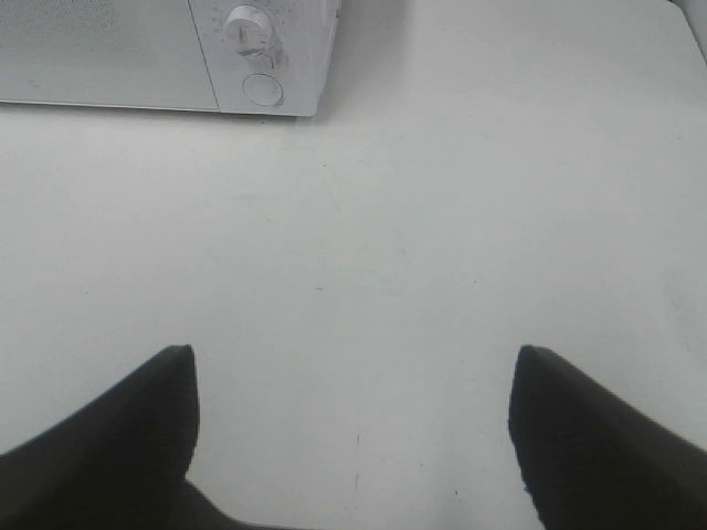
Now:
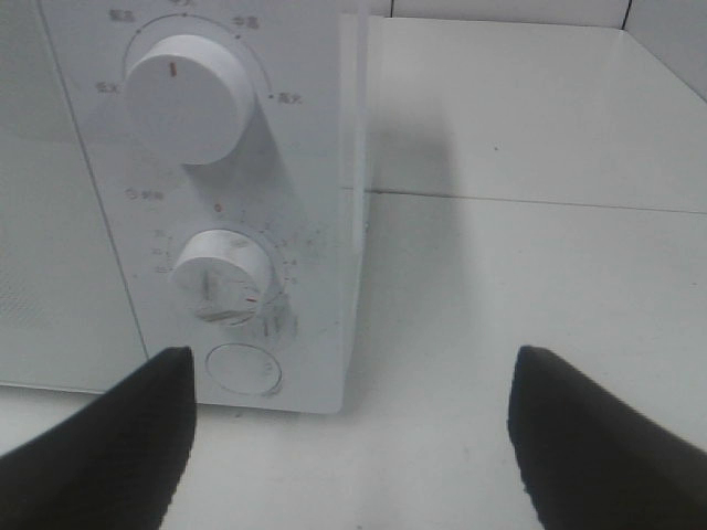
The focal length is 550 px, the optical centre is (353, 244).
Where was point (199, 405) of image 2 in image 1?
[240, 115]
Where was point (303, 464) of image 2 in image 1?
[298, 143]
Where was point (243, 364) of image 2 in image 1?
[262, 86]
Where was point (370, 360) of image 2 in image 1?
[337, 95]
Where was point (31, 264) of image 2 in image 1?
[150, 29]
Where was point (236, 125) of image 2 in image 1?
out of view
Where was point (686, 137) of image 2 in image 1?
out of view
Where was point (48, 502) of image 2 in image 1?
on the gripper
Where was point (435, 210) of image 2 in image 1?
out of view
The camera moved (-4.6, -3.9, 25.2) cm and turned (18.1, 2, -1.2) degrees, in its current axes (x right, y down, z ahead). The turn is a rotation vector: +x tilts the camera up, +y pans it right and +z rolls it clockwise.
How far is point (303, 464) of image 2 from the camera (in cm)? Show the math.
Match in image 1: (298, 143)
Lens distortion: small
Corrected for the turn = (298, 143) rotated by (-18.1, -2, 1.2) degrees = (279, 317)
Disparity in y = 317 − 464 = -147 px
Pixels from centre = 317 − 244 = 73 px
Depth = (focal length × move down − pixels from centre × move ahead) / disparity = (550 × (-3.9) − 73 × 25.2) / (-147) = (-2145 − 1839.6) / (-147) = -3984.6 / (-147) = 27.1 cm
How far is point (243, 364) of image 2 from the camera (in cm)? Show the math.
Match in image 1: (262, 86)
Lens distortion: small
Corrected for the turn = (262, 86) rotated by (-18.1, -2, 1.2) degrees = (247, 262)
Disparity in y = 262 − 364 = -102 px
Pixels from centre = 262 − 244 = 18 px
Depth = (focal length × move down − pixels from centre × move ahead) / disparity = (550 × (-3.9) − 18 × 25.2) / (-102) = (-2145 − 453.6) / (-102) = -2598.6 / (-102) = 25.5 cm
